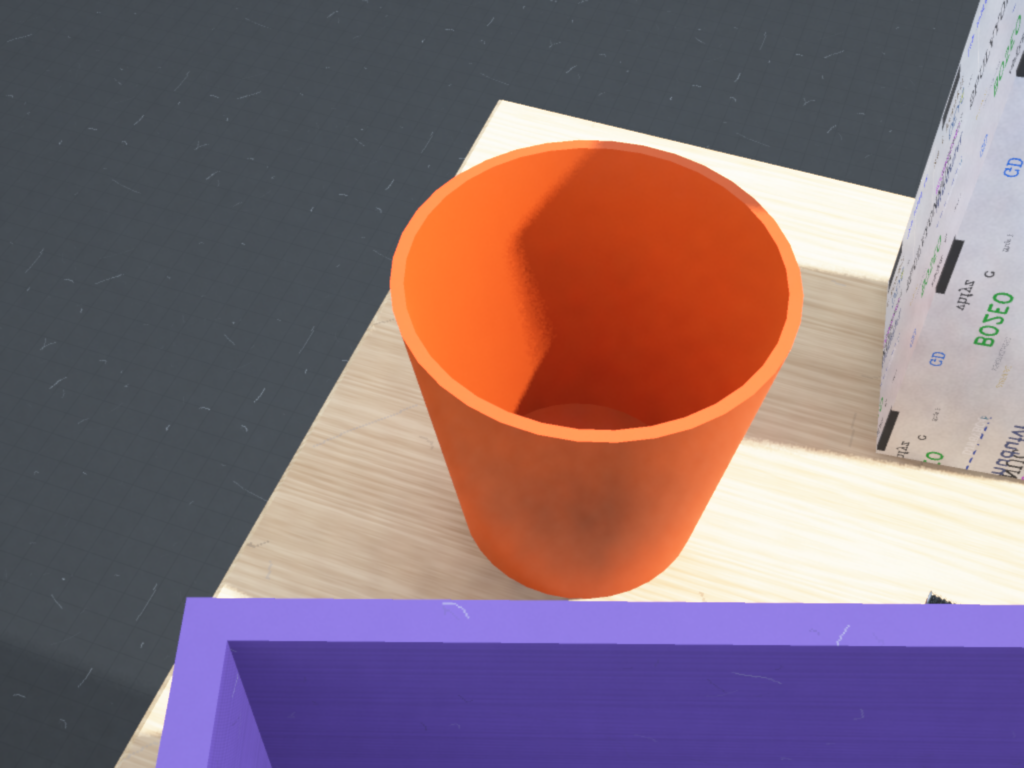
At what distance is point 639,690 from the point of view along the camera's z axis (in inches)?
10.32

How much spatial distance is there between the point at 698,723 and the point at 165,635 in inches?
32.05

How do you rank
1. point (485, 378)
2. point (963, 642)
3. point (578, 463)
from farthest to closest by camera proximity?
point (485, 378)
point (578, 463)
point (963, 642)

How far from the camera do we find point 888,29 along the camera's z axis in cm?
149.8

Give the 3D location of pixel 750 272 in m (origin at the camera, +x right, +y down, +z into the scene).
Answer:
(0.056, -0.026, 0.309)

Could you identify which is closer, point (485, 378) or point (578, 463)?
point (578, 463)

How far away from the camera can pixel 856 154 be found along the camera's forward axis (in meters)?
1.37

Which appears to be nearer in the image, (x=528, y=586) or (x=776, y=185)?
(x=528, y=586)

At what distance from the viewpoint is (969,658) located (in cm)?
25.0

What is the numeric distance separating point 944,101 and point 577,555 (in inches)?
48.92

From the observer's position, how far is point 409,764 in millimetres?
292

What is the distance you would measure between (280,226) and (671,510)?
3.436 ft

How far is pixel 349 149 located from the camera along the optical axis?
1.37 metres

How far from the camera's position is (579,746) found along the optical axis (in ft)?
0.93

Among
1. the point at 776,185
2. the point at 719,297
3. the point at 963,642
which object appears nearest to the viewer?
the point at 963,642

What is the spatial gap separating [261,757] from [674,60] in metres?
1.28

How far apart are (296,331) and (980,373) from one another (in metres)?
0.94

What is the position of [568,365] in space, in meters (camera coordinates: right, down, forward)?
(0.016, -0.005, 0.363)

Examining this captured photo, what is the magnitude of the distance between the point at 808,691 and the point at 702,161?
225mm

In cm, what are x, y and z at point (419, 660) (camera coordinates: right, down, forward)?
(-1.8, 5.3, 25.3)

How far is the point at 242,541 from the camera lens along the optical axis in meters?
1.07

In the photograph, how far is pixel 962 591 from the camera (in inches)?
13.36
